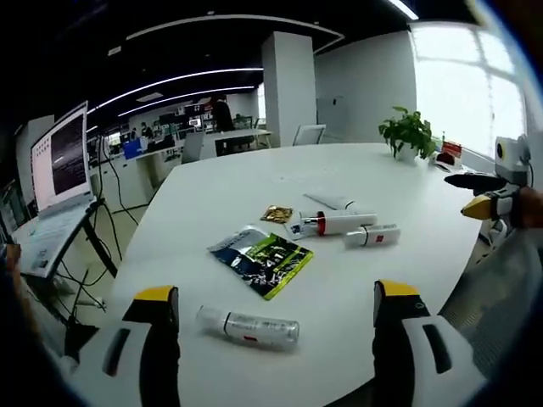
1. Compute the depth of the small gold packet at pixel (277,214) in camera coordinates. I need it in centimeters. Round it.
Estimated at 43 cm.
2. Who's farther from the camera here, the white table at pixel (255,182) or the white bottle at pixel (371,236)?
The white table is further away.
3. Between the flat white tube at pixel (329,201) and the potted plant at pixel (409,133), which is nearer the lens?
The flat white tube is closer.
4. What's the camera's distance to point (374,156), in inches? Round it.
Depth: 37 in.
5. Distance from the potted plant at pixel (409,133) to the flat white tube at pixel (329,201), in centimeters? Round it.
~77 cm
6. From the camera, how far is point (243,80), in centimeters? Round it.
Roughly 519 cm.
